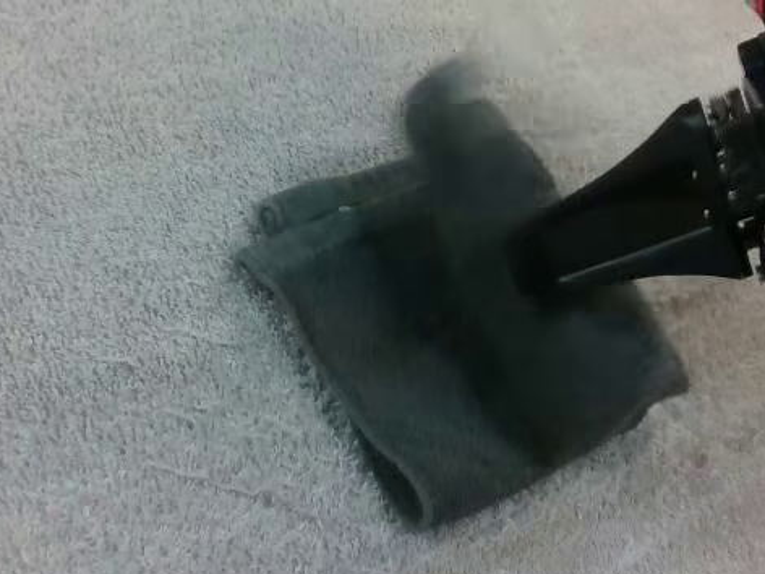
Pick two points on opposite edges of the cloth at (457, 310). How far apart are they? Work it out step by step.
Real size ≈ 12.9 cm
Endpoints: (366, 174), (560, 464)
Size in the image = sqrt((560 - 366)^2 + (464 - 174)^2) = 349 px
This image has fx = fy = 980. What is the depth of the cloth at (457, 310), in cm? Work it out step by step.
Depth = focal length * real size / size in the image = 980 * 12.9 / 349 = 36.2 cm
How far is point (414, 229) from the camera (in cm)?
36.5
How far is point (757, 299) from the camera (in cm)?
46.4
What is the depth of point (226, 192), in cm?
35.1
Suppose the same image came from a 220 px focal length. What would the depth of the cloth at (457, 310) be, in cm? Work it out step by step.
Depth = focal length * real size / size in the image = 220 * 12.9 / 349 = 8.1 cm
